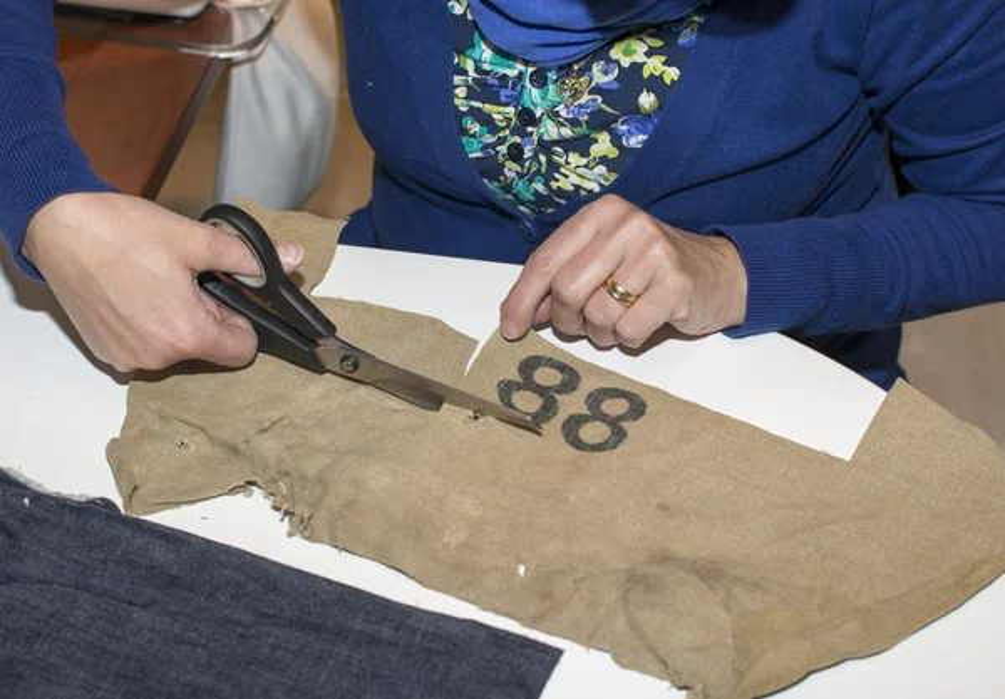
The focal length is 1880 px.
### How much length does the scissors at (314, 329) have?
19.3 cm.

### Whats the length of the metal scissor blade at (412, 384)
11.6 cm.

